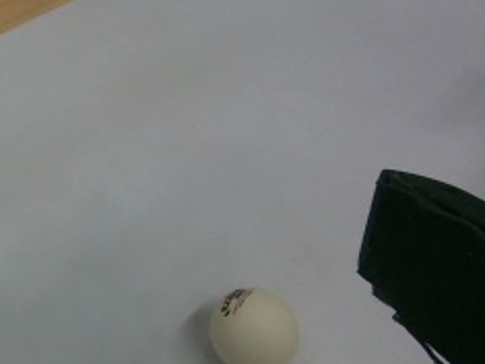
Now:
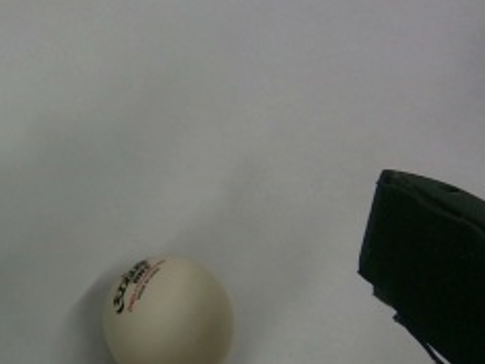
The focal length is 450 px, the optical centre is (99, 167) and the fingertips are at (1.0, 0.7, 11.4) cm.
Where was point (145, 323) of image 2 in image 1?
[243, 323]
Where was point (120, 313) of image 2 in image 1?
[227, 316]
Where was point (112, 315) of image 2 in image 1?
[219, 319]
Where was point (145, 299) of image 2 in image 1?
[243, 308]
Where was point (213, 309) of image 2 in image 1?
[286, 322]
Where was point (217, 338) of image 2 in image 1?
[288, 342]
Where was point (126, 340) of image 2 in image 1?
[229, 333]
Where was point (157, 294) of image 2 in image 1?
[251, 306]
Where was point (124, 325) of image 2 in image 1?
[228, 324]
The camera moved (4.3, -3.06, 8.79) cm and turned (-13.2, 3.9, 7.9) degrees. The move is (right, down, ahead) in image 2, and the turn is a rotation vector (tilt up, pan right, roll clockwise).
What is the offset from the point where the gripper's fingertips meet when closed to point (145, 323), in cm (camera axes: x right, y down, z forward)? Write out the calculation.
In image 1: (243, 323)
Lens distortion: small
With the camera's turn undone = (243, 323) rotated by (13.2, -3.9, -7.9) degrees = (216, 195)
Disparity in y = 195 − 323 = -128 px
Pixels from centre = 195 − 167 = 28 px
Depth = (focal length × move down − pixels from centre × move ahead) / disparity = (450 × (-3.06) − 28 × 8.79) / (-128) = (-1377 − 246.12) / (-128) = -1623.12 / (-128) = 12.7 cm
Right of the camera = (x − centre x) × depth / focal length = (145 − 99) × 12.7 / 450 = 1.3 cm
Down from the camera = (y − centre y) × depth / focal length = (323 − 167) × 12.7 / 450 = 4.4 cm
From the fingertips = (right, down, depth) − fingertips = (1.3, 4.4, 12.7) − (1.0, 0.7, 11.4) = (0.3, 3.7, 1.3) cm
Would the fingertips close on that exact spot? no
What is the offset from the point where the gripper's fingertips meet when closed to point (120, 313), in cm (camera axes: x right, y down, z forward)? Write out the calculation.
In image 1: (227, 316)
Lens distortion: small
With the camera's turn undone = (227, 316) rotated by (13.2, -3.9, -7.9) degrees = (201, 191)
Disparity in y = 191 − 313 = -122 px
Pixels from centre = 191 − 167 = 24 px
Depth = (focal length × move down − pixels from centre × move ahead) / disparity = (450 × (-3.06) − 24 × 8.79) / (-122) = (-1377 − 210.96) / (-122) = -1587.96 / (-122) = 13.0 cm
Right of the camera = (x − centre x) × depth / focal length = (120 − 99) × 13.0 / 450 = 0.6 cm
Down from the camera = (y − centre y) × depth / focal length = (313 − 167) × 13.0 / 450 = 4.2 cm
From the fingertips = (right, down, depth) − fingertips = (0.6, 4.2, 13.0) − (1.0, 0.7, 11.4) = (-0.4, 3.5, 1.6) cm
Would the fingertips close on that exact spot? no
